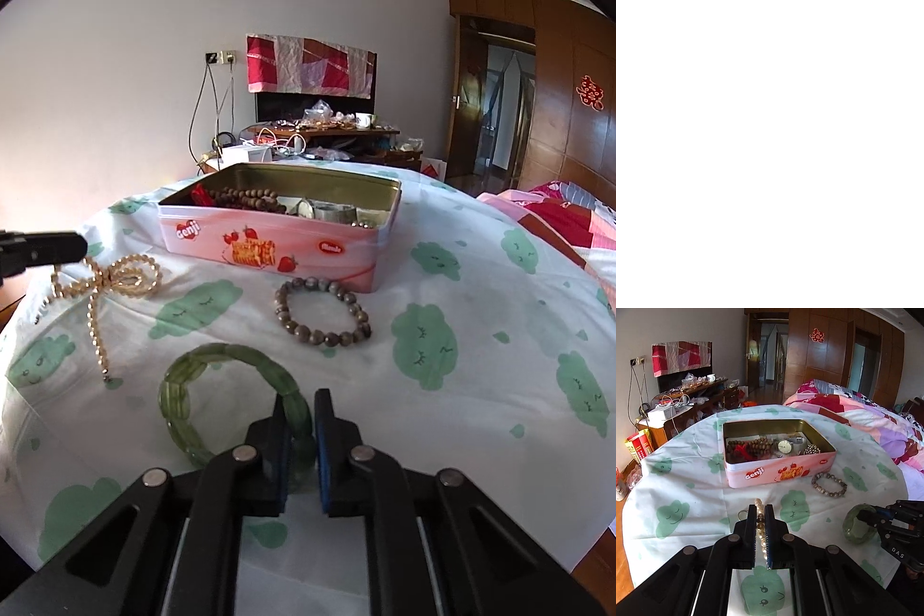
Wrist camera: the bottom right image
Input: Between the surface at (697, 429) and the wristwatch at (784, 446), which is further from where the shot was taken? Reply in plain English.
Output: Of the wristwatch at (784, 446) and the surface at (697, 429), the one farther from the camera is the surface at (697, 429).
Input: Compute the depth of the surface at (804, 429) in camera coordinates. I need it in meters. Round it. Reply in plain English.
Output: The picture puts the surface at (804, 429) at a depth of 0.36 m.
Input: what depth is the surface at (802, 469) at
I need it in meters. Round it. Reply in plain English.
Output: Judging by eye, the surface at (802, 469) is 0.24 m from the camera.
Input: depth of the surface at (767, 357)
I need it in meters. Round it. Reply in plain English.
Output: From the viewpoint of this photo, the surface at (767, 357) is 4.07 m away.
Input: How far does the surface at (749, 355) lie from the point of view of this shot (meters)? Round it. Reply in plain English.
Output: The distance between the camera and the surface at (749, 355) comes out to 2.57 m.
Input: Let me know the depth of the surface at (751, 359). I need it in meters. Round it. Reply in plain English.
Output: The picture puts the surface at (751, 359) at a depth of 2.73 m.
